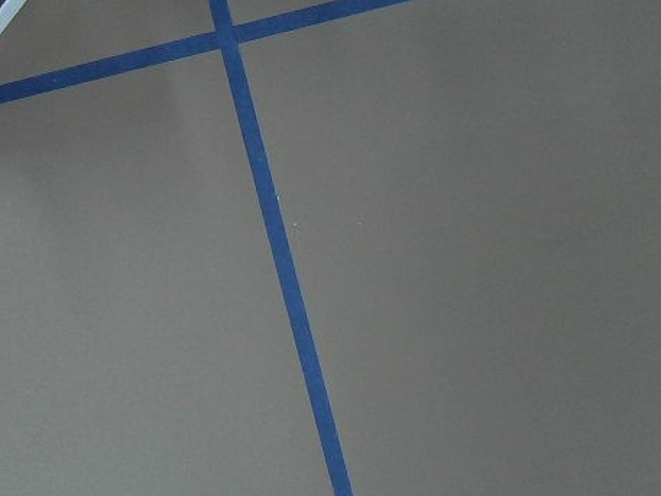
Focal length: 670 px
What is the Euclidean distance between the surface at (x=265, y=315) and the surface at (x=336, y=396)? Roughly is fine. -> Roughly 2 inches.
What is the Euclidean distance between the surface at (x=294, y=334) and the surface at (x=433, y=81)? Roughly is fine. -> Roughly 6 inches.
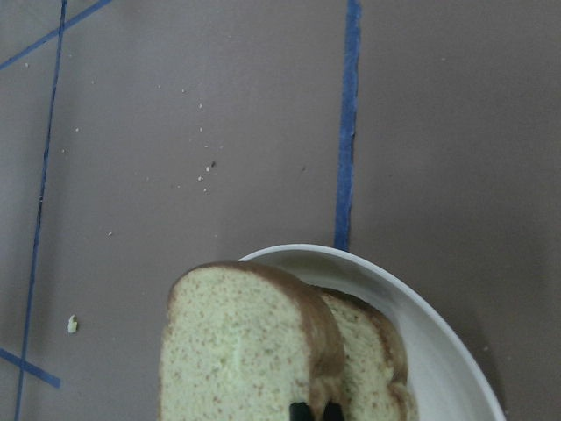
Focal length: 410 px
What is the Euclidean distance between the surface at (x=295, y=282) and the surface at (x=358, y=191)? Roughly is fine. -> Roughly 3 inches.
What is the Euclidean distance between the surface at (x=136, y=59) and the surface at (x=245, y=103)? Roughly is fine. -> Roughly 6 inches.
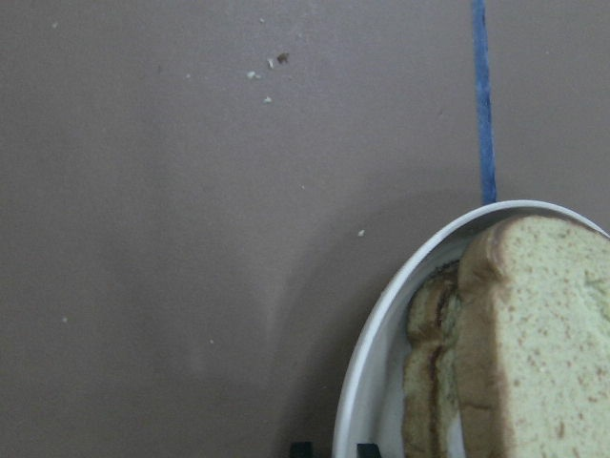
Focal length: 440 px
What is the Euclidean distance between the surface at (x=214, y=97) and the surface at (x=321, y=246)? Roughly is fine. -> Roughly 3 inches.
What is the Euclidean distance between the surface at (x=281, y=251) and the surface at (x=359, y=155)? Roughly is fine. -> Roughly 2 inches.
